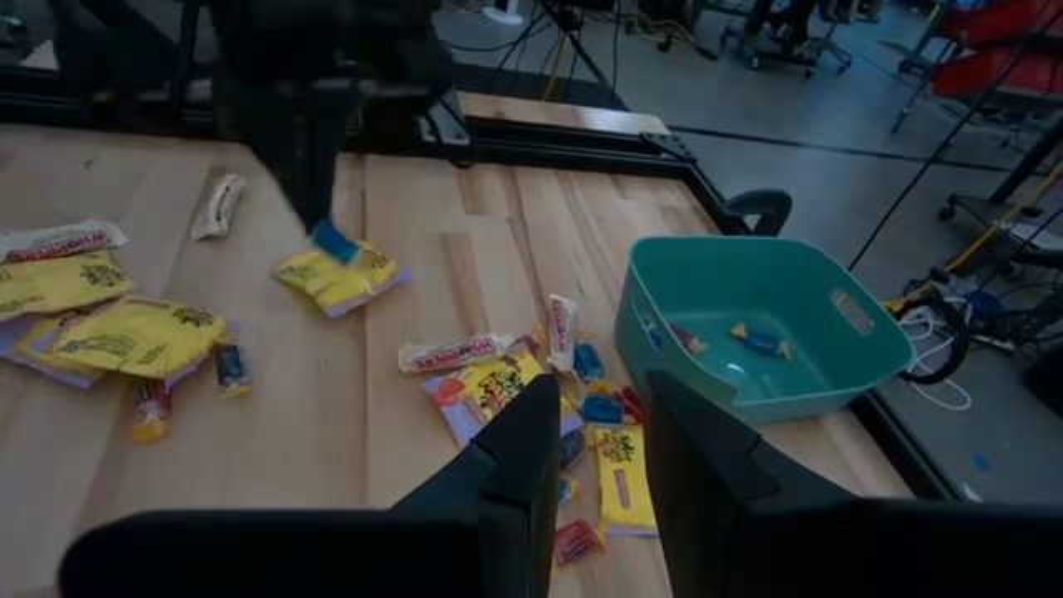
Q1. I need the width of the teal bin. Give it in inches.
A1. ~8.7 inches

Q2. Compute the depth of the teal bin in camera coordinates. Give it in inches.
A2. ~18.7 inches

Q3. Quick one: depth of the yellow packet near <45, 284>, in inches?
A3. ~13.3 inches

